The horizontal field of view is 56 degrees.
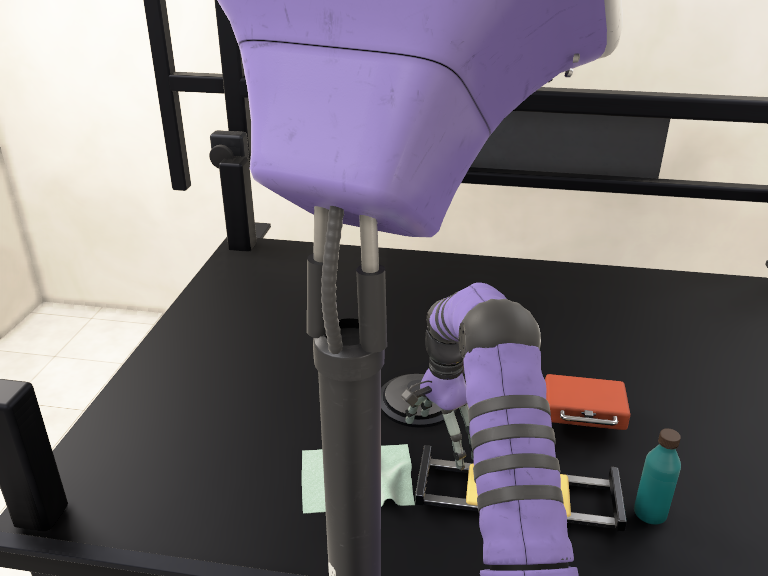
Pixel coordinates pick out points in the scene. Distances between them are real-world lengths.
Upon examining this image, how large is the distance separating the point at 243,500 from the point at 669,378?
3.133 ft

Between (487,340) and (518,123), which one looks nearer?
(487,340)

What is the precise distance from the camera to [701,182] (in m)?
2.06

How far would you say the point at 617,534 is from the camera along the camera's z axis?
4.043 feet

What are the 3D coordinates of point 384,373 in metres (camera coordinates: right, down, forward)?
(0.001, 0.191, 1.625)

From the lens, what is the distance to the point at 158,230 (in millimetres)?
3101

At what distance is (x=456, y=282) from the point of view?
1.98 m

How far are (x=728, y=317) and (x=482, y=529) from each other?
131.4 centimetres

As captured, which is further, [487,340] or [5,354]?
[5,354]

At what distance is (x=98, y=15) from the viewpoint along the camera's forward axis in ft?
8.80

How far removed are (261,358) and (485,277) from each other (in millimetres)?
682

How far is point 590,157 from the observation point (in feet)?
6.98

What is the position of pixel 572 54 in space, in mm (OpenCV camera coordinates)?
(134, -165, 515)

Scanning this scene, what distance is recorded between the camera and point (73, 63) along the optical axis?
2790 mm

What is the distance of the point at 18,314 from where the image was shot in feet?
10.62

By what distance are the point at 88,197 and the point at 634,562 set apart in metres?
2.65

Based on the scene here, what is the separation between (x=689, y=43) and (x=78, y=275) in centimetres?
266.2

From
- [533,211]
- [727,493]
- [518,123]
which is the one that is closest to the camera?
[727,493]

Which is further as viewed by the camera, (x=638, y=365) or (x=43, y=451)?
(x=638, y=365)

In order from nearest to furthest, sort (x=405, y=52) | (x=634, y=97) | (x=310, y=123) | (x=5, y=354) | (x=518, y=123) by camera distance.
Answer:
(x=405, y=52) < (x=310, y=123) < (x=634, y=97) < (x=518, y=123) < (x=5, y=354)

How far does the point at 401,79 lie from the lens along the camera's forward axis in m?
0.45

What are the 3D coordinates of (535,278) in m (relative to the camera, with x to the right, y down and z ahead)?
(0.418, -0.026, 2.004)

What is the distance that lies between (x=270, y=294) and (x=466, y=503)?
871mm
